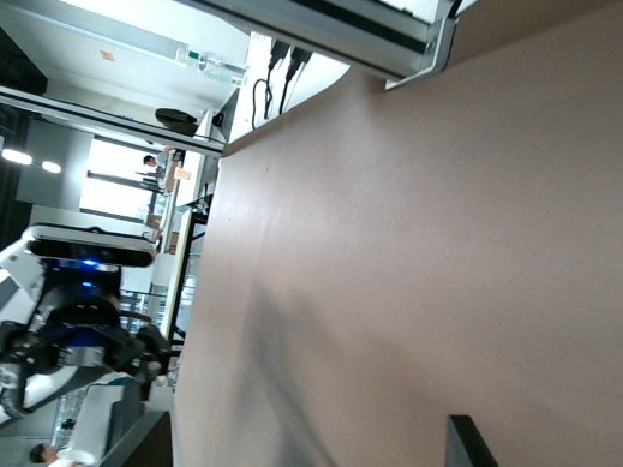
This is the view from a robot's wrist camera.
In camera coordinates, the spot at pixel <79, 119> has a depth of 133 cm.
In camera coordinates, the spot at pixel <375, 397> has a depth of 35 cm.
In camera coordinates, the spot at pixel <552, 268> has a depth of 22 cm.
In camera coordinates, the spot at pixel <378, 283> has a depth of 38 cm.
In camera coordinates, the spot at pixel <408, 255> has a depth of 35 cm.
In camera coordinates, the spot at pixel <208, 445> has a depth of 89 cm.
